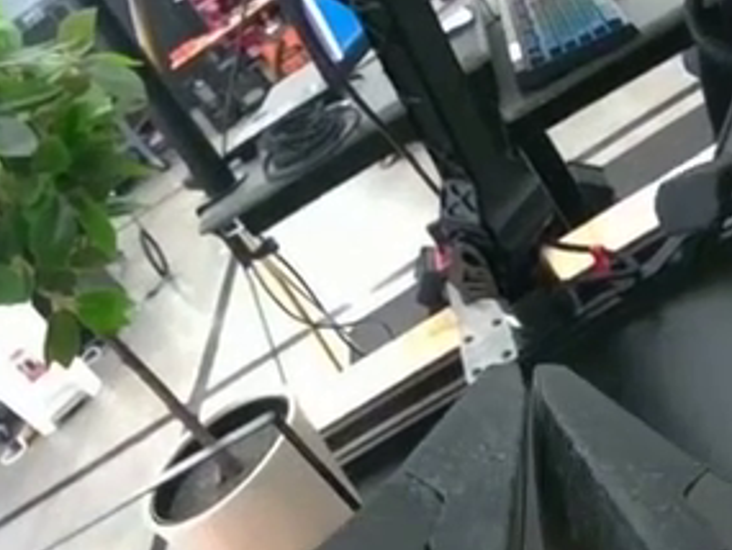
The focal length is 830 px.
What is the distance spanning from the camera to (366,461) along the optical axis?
73.5cm

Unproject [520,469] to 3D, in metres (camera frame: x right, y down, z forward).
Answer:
(0.014, 0.018, 0.075)

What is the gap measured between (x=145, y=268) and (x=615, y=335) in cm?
439.3

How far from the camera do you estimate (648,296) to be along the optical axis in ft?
2.168

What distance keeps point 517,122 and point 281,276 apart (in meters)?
0.488

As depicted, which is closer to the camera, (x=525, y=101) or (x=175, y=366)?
(x=525, y=101)

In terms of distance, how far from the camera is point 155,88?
1.118 m

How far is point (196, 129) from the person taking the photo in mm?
1157

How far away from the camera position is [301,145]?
1124mm

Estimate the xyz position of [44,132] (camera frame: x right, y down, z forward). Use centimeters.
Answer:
(-16.6, -7.5, 45.2)

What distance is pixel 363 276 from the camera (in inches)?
121.74

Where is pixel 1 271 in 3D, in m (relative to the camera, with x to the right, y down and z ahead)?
(-0.193, -0.002, 0.466)

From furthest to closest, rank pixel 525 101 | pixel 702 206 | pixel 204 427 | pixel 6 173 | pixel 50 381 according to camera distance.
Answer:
pixel 50 381
pixel 525 101
pixel 204 427
pixel 6 173
pixel 702 206

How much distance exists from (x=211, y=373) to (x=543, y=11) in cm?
244.3

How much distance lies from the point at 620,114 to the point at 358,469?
2.257 meters

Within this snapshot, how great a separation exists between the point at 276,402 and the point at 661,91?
2393 millimetres

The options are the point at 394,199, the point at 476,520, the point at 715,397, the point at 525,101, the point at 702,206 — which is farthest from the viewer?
the point at 394,199

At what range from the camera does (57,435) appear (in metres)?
3.947

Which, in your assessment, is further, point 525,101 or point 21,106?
point 525,101

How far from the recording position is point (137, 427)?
3.452 m

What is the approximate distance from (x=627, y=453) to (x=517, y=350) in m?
0.632

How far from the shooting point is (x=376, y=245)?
324.7 cm

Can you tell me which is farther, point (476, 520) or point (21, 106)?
point (21, 106)
